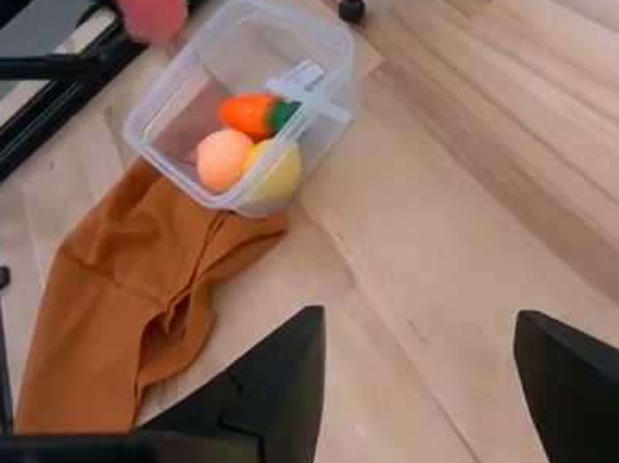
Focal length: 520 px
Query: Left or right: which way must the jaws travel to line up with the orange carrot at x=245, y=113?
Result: left
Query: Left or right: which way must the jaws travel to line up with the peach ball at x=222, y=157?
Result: left
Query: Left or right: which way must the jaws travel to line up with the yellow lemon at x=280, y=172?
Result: left
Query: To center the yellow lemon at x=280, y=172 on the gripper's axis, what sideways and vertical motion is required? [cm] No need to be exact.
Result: 7 to the left, then 3 down
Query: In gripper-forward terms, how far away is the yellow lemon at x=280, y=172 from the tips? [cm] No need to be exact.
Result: 29
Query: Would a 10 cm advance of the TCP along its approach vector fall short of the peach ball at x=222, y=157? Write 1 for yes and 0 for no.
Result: 1
